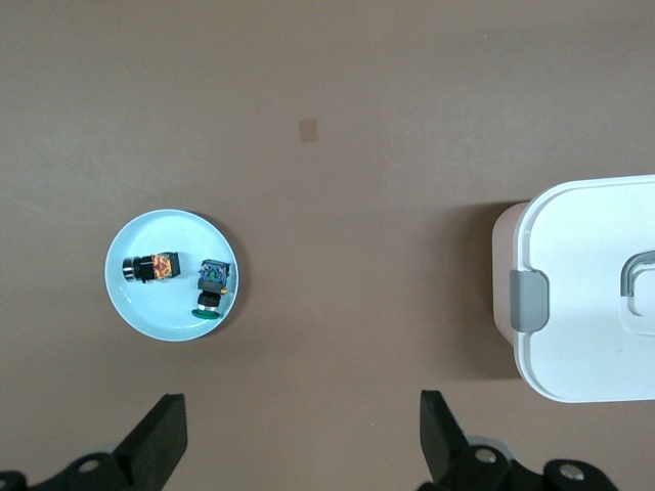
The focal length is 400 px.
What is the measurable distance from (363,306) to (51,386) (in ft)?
1.574

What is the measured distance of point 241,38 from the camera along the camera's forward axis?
527 millimetres

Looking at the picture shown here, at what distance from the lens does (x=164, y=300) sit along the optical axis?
567mm

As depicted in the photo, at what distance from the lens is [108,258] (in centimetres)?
54.4

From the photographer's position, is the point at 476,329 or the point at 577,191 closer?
the point at 577,191

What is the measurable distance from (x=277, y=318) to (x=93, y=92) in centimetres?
40.2

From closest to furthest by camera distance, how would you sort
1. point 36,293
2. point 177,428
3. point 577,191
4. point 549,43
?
point 177,428 < point 577,191 < point 549,43 < point 36,293

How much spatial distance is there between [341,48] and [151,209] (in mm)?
341

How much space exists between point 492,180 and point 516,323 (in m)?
0.220

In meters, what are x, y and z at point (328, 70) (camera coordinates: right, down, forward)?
(-0.004, -0.242, 0.531)

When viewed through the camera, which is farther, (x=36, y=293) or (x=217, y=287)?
(x=36, y=293)

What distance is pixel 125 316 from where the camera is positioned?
0.556m

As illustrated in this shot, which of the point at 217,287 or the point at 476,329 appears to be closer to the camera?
the point at 217,287

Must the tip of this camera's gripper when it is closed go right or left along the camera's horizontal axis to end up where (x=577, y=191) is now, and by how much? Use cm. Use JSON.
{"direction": "right", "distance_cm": 25.7}

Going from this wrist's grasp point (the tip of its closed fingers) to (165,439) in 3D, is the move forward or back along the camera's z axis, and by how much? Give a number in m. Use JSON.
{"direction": "back", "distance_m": 0.033}

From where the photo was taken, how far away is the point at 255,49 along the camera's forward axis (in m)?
0.529

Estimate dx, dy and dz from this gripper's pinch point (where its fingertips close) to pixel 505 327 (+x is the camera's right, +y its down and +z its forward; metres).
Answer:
(0.223, 0.033, 0.318)

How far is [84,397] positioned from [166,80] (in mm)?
477

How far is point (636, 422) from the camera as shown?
22.84 inches

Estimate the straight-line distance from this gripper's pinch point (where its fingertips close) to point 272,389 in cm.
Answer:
44.9

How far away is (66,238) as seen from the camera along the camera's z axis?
561mm

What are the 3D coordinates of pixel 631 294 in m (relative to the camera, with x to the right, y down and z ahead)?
(0.313, 0.046, 0.409)

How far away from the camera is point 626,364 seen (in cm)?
41.5

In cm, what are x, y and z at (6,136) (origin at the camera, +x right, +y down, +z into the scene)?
(-44.9, -15.7, 54.5)

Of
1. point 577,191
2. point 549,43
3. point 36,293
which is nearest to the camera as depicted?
point 577,191

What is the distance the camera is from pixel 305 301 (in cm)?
56.8

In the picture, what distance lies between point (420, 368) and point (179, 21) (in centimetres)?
58.5
